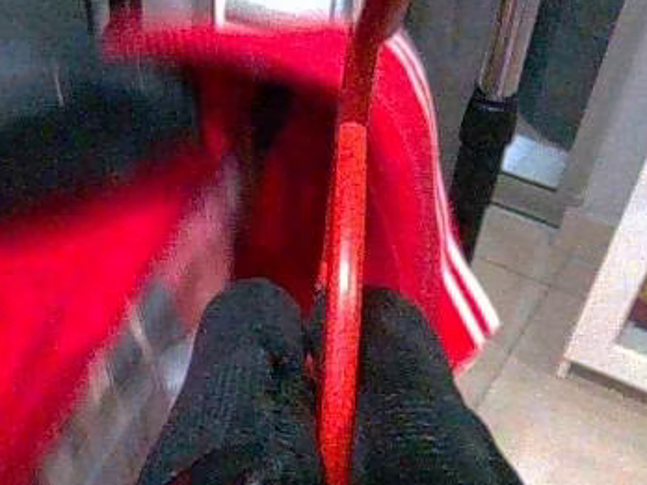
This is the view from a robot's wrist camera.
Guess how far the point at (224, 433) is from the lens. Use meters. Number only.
0.061
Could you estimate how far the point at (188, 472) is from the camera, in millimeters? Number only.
59
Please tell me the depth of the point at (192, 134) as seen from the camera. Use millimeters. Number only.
143
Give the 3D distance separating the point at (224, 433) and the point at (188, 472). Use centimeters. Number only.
0.4
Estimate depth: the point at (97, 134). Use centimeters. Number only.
12.6
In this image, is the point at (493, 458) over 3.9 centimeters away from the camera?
yes
